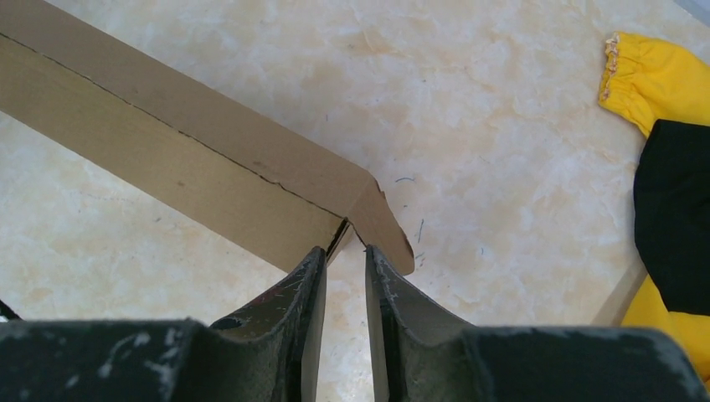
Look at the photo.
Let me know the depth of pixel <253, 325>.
72 millimeters or so.
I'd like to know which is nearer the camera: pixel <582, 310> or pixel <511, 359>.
That would be pixel <511, 359>.
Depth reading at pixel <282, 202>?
185 millimeters or so.
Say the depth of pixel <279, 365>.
Roughly 63 millimeters.
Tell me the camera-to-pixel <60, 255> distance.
372 millimeters, roughly.
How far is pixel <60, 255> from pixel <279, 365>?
Roughly 427 millimeters.
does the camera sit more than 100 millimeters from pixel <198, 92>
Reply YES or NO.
YES
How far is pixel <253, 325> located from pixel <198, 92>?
Looks like 162 millimeters.
